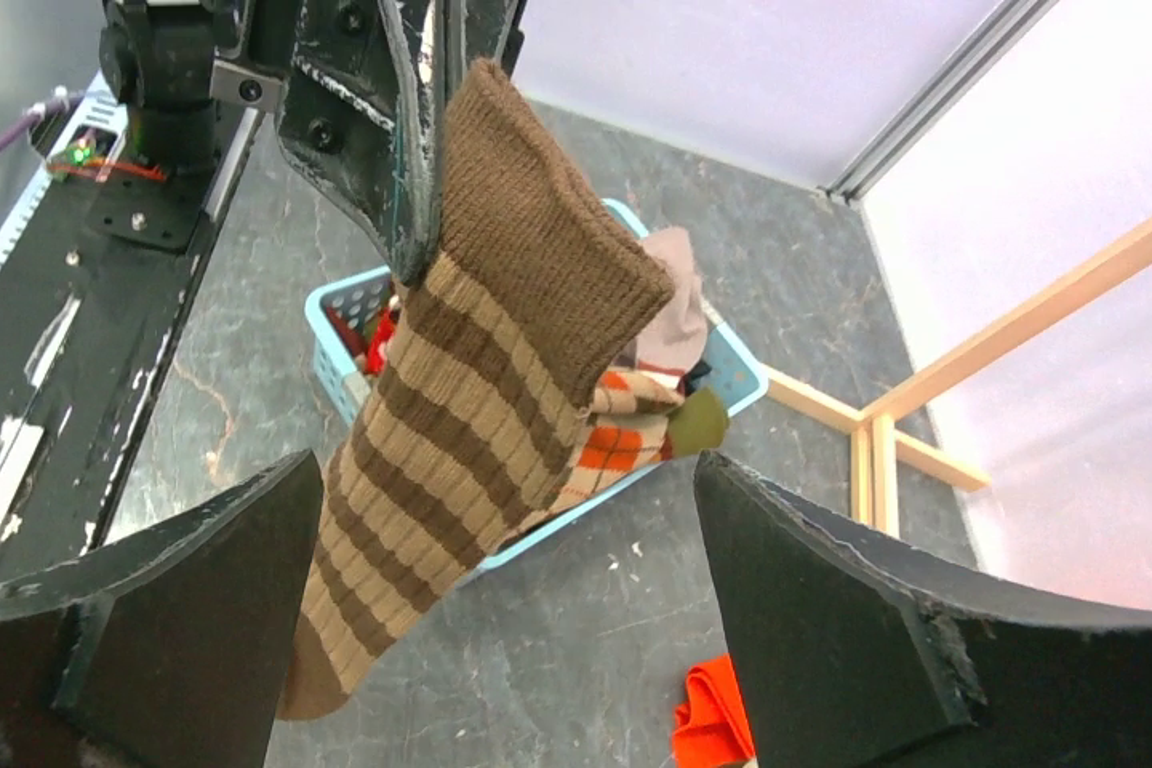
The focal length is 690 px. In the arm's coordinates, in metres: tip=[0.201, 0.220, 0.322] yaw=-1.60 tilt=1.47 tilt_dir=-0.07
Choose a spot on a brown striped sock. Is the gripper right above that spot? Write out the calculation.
Brown striped sock: at (544, 288)
Going straight down, the gripper lands at: (507, 464)
Offset right in the image: about -0.007 m (measured in the arm's xy plane; from this camera angle, the point appears right of the landing spot)
Offset up in the image: about 0.014 m
Image right, in the arm's axes = (cos(yaw), sin(yaw)) = (cos(-1.60), sin(-1.60)) = (-0.029, -1.000)
Image up, in the arm's axes = (-sin(yaw), cos(yaw)) = (1.000, -0.029)
Move = offset right * image right + offset up * image up = -0.007 * (-0.029, -1.000) + 0.014 * (1.000, -0.029) = (0.014, 0.007) m
New position = tip + move = (0.201, 0.220) + (0.014, 0.007) = (0.215, 0.227) m
Length of the move = sqrt(0.014^2 + 0.007^2) = 0.016 m
Lined up (within 0.02 m)? 0.016 < 0.02, so yes
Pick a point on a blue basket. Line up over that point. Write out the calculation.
Blue basket: at (356, 295)
Going straight down, the gripper lands at: (507, 464)
Offset right in the image: about -0.022 m
Offset up in the image: about 0.234 m
Image right, in the arm's axes = (cos(yaw), sin(yaw)) = (cos(-1.60), sin(-1.60)) = (-0.029, -1.000)
Image up, in the arm's axes = (-sin(yaw), cos(yaw)) = (1.000, -0.029)
Move = offset right * image right + offset up * image up = -0.022 * (-0.029, -1.000) + 0.234 * (1.000, -0.029) = (0.235, 0.015) m
New position = tip + move = (0.201, 0.220) + (0.235, 0.015) = (0.436, 0.235) m
Length of the move = sqrt(0.235^2 + 0.015^2) = 0.235 m
Lined up before the move (within 0.02 m)? 0.235 >= 0.02, so no
